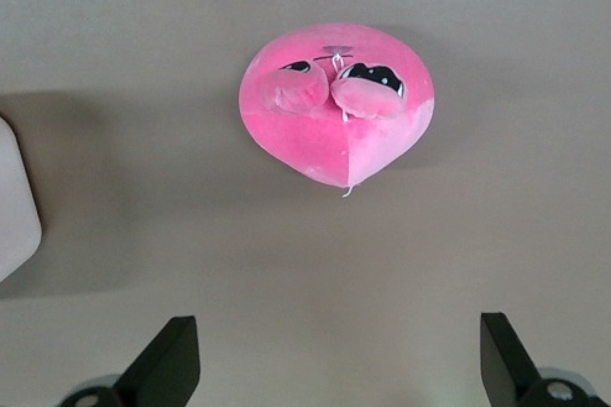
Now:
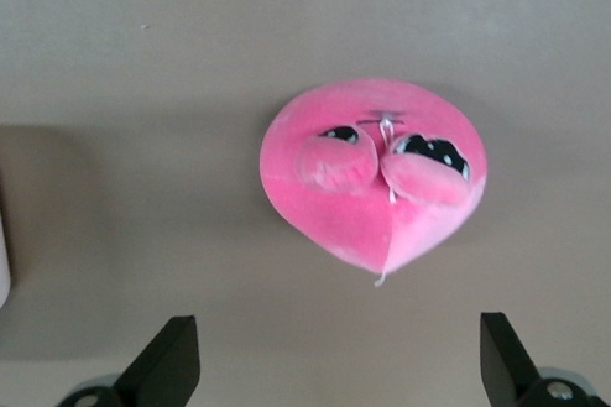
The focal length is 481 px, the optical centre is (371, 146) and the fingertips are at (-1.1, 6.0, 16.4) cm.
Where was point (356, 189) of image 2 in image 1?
[314, 111]
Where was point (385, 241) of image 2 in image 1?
[344, 156]
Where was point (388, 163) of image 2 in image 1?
[336, 87]
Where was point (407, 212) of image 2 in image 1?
[359, 129]
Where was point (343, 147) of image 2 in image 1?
[296, 75]
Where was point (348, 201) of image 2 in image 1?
[310, 124]
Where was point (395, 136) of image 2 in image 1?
[344, 67]
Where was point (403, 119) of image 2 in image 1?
[352, 53]
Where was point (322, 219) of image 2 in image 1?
[291, 143]
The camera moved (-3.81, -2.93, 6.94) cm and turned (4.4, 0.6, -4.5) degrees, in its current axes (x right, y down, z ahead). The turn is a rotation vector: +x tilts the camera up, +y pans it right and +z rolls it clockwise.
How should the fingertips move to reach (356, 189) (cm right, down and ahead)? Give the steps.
In image 1: (314, 111)
Lens distortion: small
With the camera's turn undone = (314, 111) rotated by (-4.4, -0.6, 4.5) degrees = (311, 143)
Disparity in y = 143 − 189 = -46 px
Pixels from centre = 143 − 146 = -3 px
Depth = (focal length × move down − pixels from centre × move ahead) ÷ disparity = (481 × (-2.93) − (-3) × 6.94) ÷ (-46) = (-1409.33 − (-20.82)) ÷ (-46) = -1388.51 ÷ (-46) = 30.2 cm
Right of the camera = (x − centre x) × depth ÷ focal length = (356 − 371) × 30.2 ÷ 481 = -0.9 cm
Down from the camera = (y − centre y) × depth ÷ focal length = (189 − 146) × 30.2 ÷ 481 = 2.7 cm
From the fingertips = (right, down, depth) − fingertips = (-0.9, 2.7, 30.2) − (-1.1, 6.0, 16.4) = (0.2, -3.3, 13.8) cm
If I closed now, would that point be between the fingertips? no
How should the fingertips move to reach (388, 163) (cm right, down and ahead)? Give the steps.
In image 1: (336, 87)
Lens distortion: small
With the camera's turn undone = (336, 87) rotated by (-4.4, -0.6, 4.5) degrees = (334, 121)
Disparity in x = 334 − 388 = -54 px
Pixels from centre = 334 − 371 = -37 px
Depth = (focal length × move right − pixels from centre × move ahead) ÷ disparity = (481 × (-3.81) − (-37) × 6.94) ÷ (-54) = (-1832.61 − (-256.78)) ÷ (-54) = -1575.83 ÷ (-54) = 29.2 cm
Right of the camera = (x − centre x) × depth ÷ focal length = (388 − 371) × 29.2 ÷ 481 = 1.0 cm
Down from the camera = (y − centre y) × depth ÷ focal length = (163 − 146) × 29.2 ÷ 481 = 1.0 cm
From the fingertips = (right, down, depth) − fingertips = (1.0, 1.0, 29.2) − (-1.1, 6.0, 16.4) = (2.1, -5.0, 12.8) cm
If I closed now, would that point be between the fingertips? no
